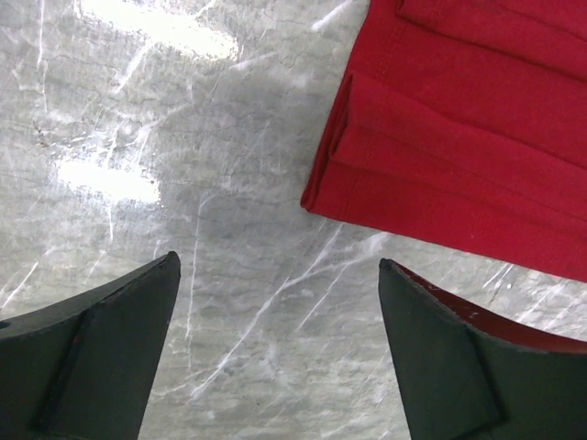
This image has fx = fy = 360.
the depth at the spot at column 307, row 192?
0.208 metres
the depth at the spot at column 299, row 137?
0.200 metres
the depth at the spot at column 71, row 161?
0.183 metres
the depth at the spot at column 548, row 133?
0.225 metres
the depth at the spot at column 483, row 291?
0.265 metres
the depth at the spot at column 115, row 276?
0.208 metres
